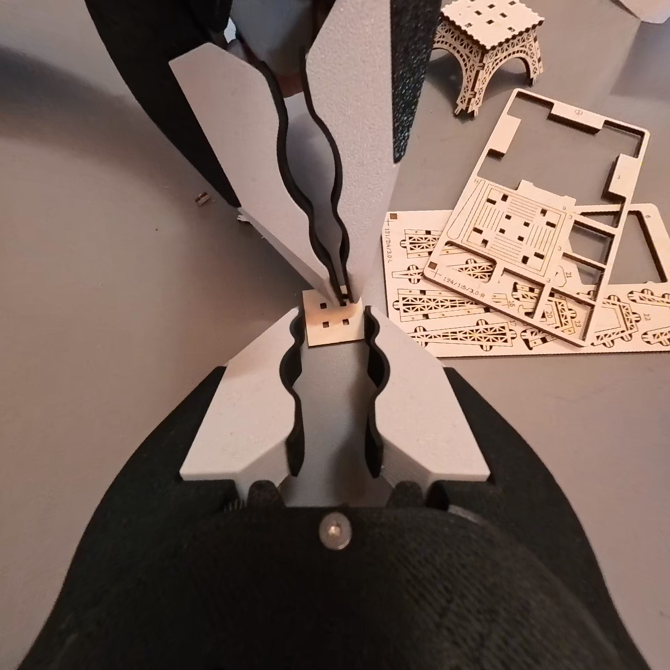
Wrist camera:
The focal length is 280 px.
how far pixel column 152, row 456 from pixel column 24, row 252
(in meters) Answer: 0.191
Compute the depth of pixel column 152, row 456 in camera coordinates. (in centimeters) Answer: 6.6
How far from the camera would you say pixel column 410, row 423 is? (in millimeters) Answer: 74
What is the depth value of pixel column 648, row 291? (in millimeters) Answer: 154
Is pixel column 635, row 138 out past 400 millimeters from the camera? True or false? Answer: False
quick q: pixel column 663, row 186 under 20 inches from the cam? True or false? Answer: True
